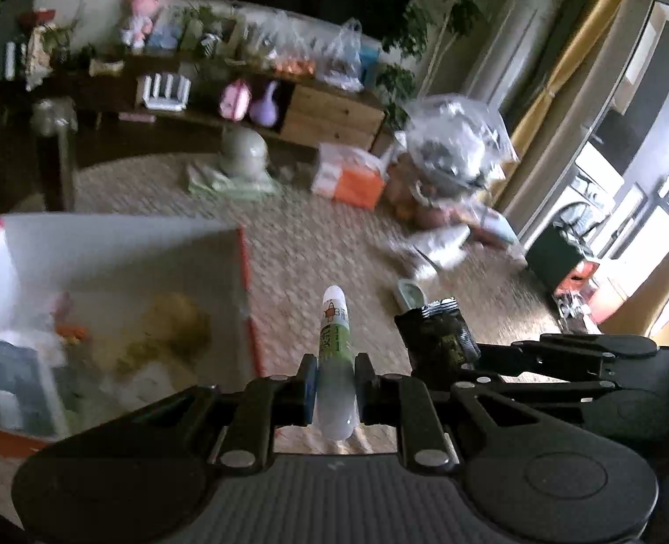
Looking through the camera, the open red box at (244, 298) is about 10.4 inches away.
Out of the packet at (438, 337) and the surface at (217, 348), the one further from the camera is the surface at (217, 348).
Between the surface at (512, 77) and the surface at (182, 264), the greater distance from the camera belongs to the surface at (512, 77).
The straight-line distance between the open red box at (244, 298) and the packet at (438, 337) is 6.2 inches.
